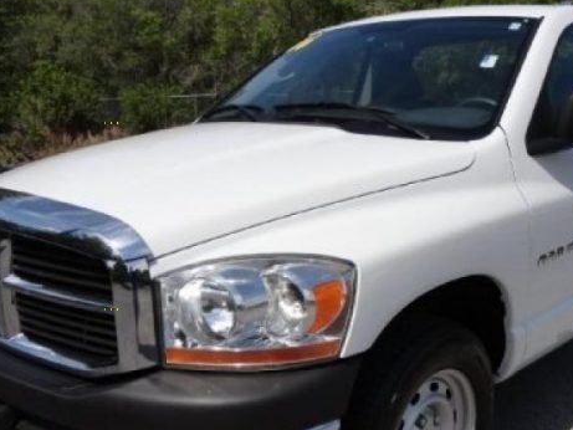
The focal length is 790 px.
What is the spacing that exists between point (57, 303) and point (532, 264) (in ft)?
5.61

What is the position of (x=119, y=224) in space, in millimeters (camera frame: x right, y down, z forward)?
(-460, 27, 2252)

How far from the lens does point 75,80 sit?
20263mm

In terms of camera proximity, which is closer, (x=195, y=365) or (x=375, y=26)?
(x=195, y=365)

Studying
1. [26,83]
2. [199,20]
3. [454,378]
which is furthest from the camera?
[199,20]

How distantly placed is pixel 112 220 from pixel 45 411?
590 mm

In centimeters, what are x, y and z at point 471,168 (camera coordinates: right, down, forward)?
(67, -17, 282)

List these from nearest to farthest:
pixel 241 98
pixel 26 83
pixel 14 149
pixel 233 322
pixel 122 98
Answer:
pixel 233 322 < pixel 241 98 < pixel 14 149 < pixel 26 83 < pixel 122 98

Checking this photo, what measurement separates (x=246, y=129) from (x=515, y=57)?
1.16 m

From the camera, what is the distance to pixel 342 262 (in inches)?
88.6

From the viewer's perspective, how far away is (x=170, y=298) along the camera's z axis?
218 centimetres

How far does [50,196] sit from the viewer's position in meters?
2.54

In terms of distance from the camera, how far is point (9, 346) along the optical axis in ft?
8.46

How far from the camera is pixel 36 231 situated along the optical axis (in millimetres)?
2374

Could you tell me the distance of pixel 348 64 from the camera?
374cm

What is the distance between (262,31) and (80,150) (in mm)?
24159

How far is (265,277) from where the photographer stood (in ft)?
7.22

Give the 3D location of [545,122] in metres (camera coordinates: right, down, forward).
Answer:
(1.06, -0.38, 3.20)

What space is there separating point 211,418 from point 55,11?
113 ft

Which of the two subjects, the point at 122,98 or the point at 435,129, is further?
the point at 122,98

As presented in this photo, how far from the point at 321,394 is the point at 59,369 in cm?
80

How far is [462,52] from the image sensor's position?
11.3ft

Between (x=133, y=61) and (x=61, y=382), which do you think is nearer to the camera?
(x=61, y=382)
